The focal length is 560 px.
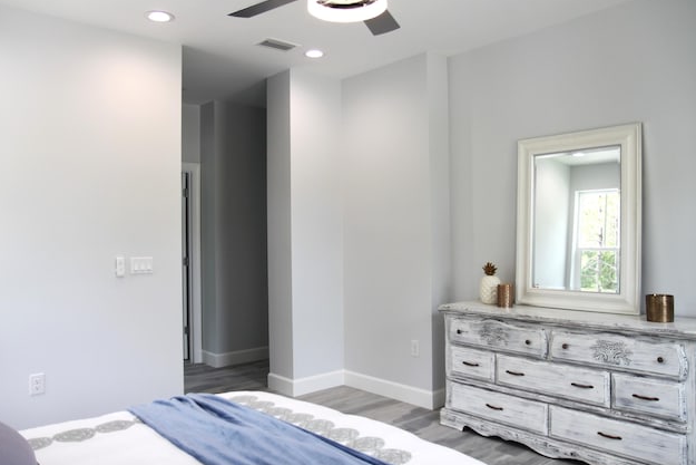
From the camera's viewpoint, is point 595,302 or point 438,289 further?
point 438,289

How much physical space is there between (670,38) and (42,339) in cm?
417

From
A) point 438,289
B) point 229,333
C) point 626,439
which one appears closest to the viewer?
point 626,439

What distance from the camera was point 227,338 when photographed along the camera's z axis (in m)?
5.87

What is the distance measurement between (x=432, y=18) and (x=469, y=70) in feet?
2.65

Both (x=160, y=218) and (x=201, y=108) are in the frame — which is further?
(x=201, y=108)

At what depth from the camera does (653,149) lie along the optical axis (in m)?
3.31

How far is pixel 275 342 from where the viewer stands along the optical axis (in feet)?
16.0

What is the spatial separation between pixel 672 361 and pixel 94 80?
3786 mm

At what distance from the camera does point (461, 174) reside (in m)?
4.37

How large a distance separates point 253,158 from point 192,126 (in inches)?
29.5

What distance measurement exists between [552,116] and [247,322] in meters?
3.79

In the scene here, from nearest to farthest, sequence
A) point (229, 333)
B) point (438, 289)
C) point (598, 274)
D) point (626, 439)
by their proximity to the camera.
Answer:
1. point (626, 439)
2. point (598, 274)
3. point (438, 289)
4. point (229, 333)

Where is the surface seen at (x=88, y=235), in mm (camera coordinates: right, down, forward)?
(-1690, 22, 3631)

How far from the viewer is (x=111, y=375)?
371 centimetres

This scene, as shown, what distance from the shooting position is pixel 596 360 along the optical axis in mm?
3078

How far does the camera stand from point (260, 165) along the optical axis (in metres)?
6.19

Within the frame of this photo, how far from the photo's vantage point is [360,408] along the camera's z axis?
4259mm

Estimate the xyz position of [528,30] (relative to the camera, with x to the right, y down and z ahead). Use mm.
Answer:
(1257, -1404, 3872)

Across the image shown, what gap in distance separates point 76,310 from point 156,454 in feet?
6.84

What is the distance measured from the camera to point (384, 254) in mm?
4633

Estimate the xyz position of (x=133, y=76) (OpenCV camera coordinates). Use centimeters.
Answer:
(-148, -108, 384)

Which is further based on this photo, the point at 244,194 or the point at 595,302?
the point at 244,194
